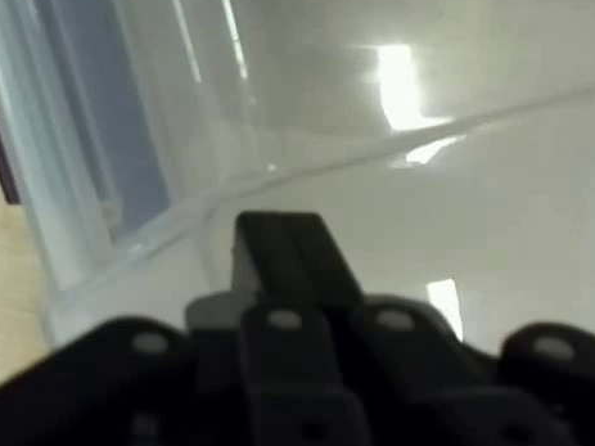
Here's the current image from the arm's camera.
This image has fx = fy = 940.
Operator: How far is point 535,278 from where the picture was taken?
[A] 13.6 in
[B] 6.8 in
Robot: [A]
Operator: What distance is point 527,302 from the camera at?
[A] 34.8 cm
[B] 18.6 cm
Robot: [A]
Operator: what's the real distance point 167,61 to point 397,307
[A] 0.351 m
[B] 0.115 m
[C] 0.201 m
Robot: [C]
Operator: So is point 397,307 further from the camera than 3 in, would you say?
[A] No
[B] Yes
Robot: [B]
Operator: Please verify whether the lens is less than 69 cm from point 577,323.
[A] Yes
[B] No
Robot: [A]
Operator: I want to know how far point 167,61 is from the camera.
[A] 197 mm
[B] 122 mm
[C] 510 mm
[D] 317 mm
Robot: [D]
